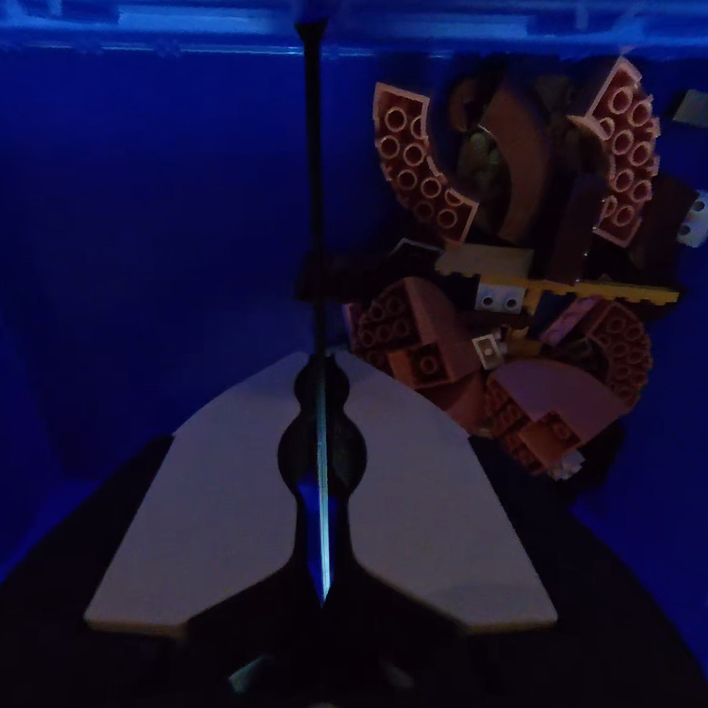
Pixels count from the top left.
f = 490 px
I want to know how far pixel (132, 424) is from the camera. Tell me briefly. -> 22.1 centimetres or so.
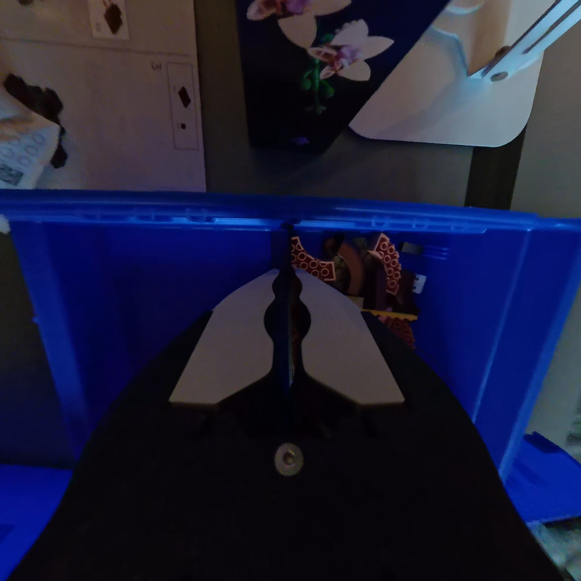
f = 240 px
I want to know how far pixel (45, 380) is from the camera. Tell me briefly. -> 21.2 centimetres or so.
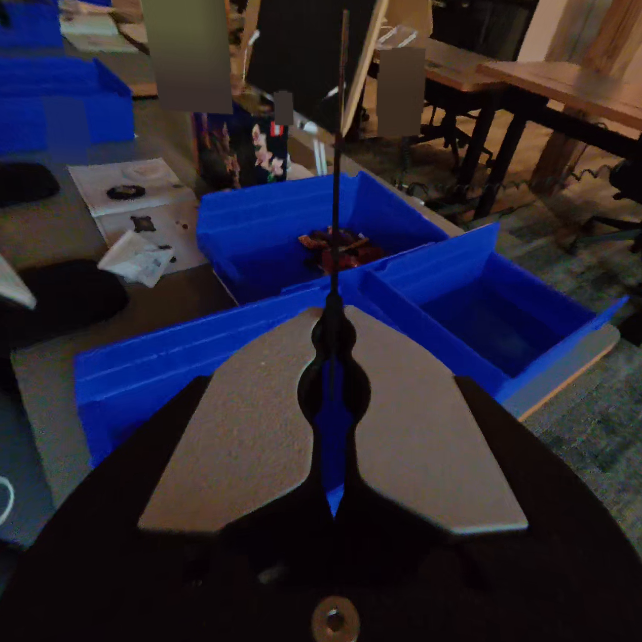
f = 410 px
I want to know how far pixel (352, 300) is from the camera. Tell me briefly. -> 47.9 centimetres or so.
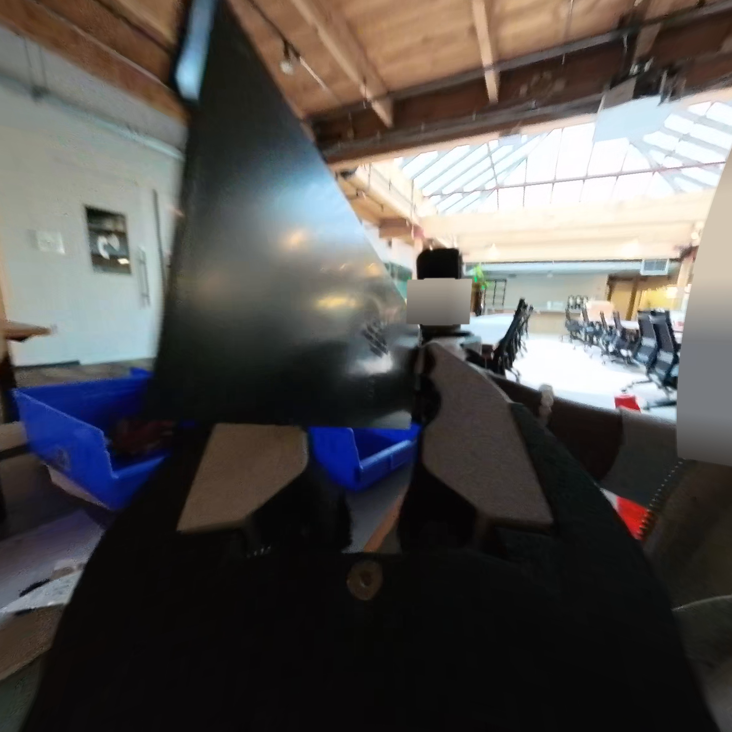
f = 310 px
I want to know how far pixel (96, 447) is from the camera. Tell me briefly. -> 34.2 centimetres or so.
